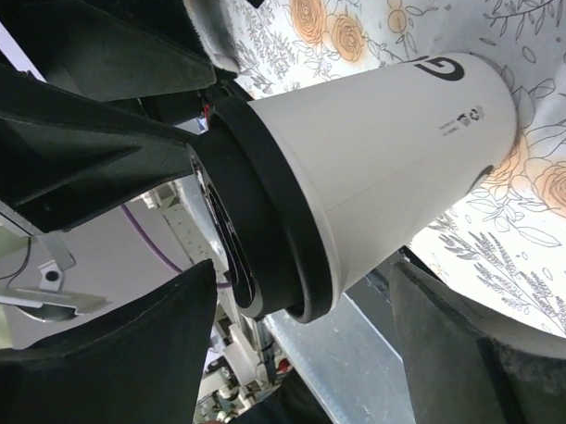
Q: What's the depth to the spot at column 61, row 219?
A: Estimated at 17.1cm.
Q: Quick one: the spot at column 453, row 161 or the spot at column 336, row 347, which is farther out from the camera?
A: The spot at column 336, row 347.
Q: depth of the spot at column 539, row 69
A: 15.1cm from the camera.
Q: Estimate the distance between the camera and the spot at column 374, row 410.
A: Looks like 49.6cm.
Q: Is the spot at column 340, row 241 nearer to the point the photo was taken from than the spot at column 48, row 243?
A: Yes
